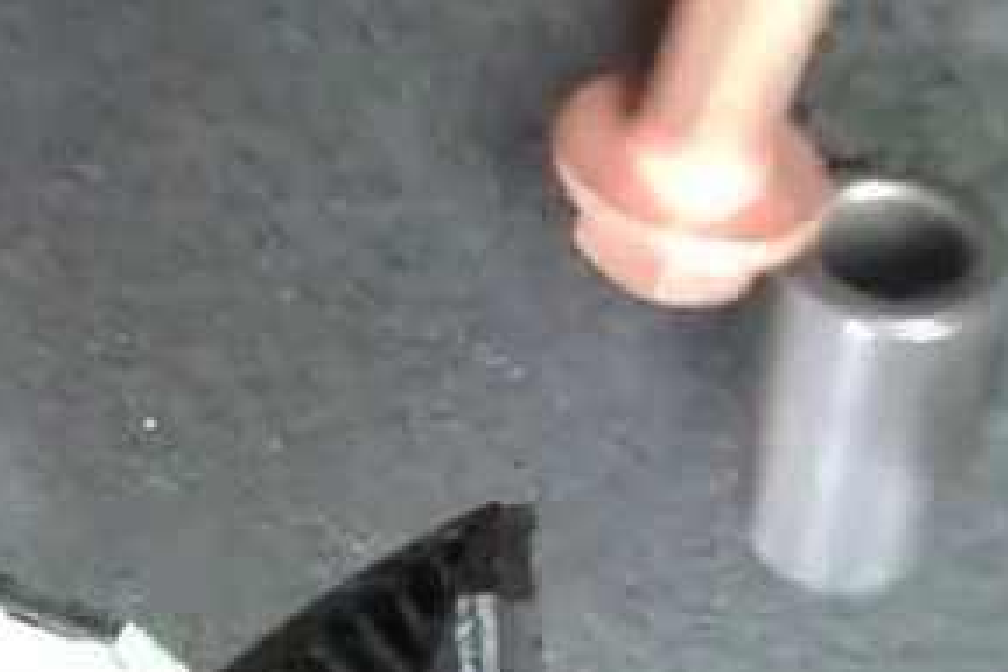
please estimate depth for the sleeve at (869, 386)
around 13.5 centimetres

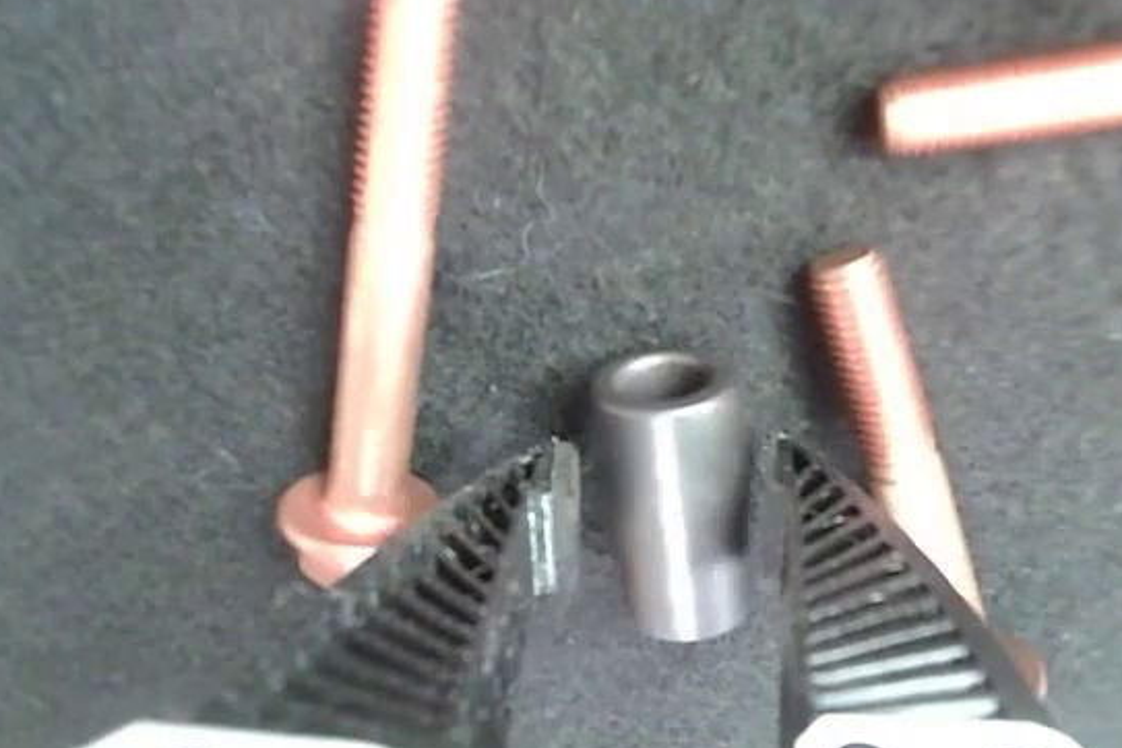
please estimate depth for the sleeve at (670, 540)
around 12.0 centimetres

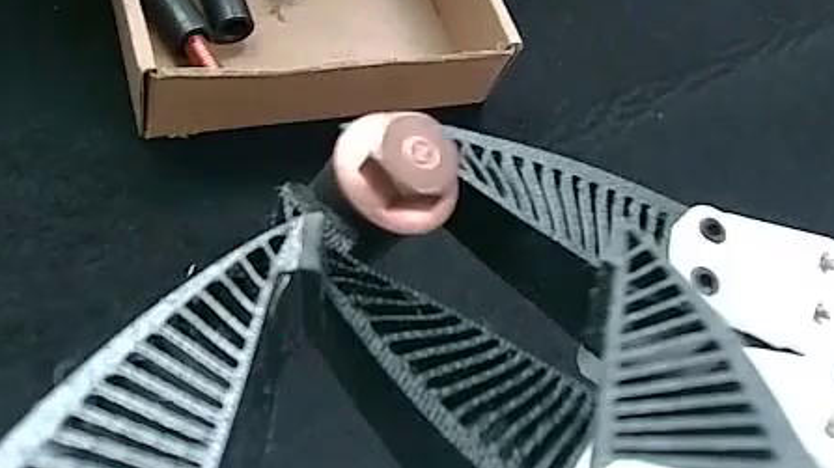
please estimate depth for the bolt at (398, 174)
around 12.4 centimetres

